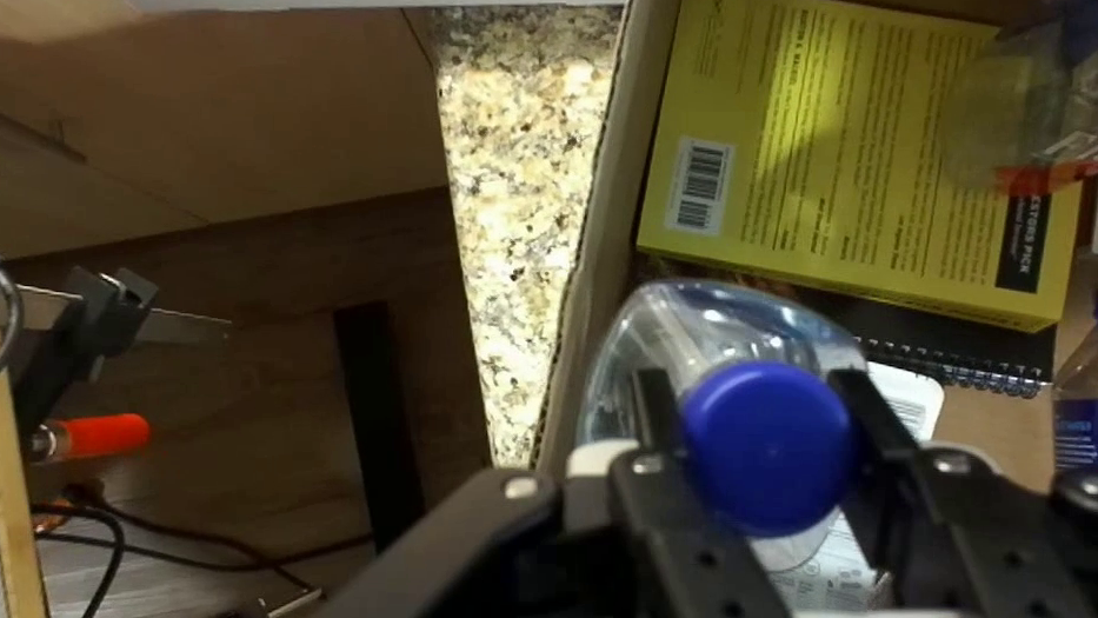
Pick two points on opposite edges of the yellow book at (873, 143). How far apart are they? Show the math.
Actual size ≈ 14.4 cm
Edge pixels: (844, 295), (900, 11)
Size in pixels = √((900 − 844)² + (295 − 11)²) = 289 px
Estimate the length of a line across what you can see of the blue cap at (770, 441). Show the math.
Actual size ≈ 3.1 cm
Edge pixels: (755, 361), (789, 534)
Size in pixels = √((789 − 755)² + (534 − 361)²) = 176 px
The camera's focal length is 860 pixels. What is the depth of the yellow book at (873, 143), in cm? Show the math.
Depth = focal length × actual size ÷ size in pixels = 860 × 14.4 ÷ 289 = 42.9 cm
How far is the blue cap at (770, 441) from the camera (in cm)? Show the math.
Depth = focal length × actual size ÷ size in pixels = 860 × 3.1 ÷ 176 = 15.1 cm
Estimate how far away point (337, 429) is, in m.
1.327
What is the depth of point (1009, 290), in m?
0.414
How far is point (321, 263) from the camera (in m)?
1.341
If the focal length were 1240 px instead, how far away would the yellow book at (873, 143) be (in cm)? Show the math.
Depth = focal length × actual size ÷ size in pixels = 1240 × 14.4 ÷ 289 = 61.8 cm
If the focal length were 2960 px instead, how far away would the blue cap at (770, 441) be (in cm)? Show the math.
Depth = focal length × actual size ÷ size in pixels = 2960 × 3.1 ÷ 176 = 52.1 cm
